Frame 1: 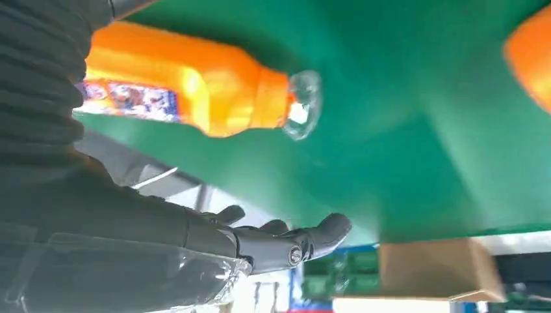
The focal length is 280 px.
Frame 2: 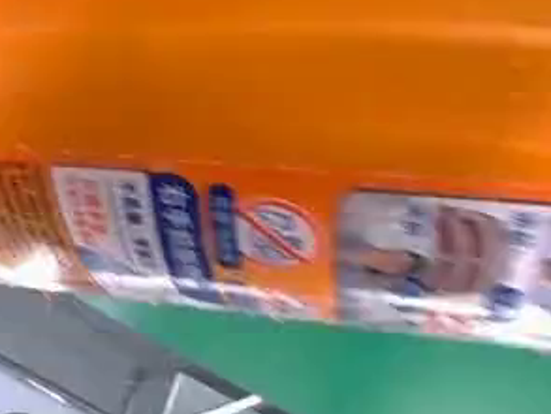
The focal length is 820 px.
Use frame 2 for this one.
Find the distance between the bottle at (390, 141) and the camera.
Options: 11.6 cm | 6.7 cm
11.6 cm
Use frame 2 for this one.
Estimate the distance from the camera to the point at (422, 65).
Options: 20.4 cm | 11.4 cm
11.4 cm
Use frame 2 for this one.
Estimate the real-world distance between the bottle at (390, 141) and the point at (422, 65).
1.1 cm
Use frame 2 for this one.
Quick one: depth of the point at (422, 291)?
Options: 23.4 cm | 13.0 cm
13.0 cm
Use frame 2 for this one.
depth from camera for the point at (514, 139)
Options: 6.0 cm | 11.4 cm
11.4 cm
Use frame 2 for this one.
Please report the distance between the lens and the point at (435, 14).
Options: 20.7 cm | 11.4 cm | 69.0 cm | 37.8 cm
11.4 cm
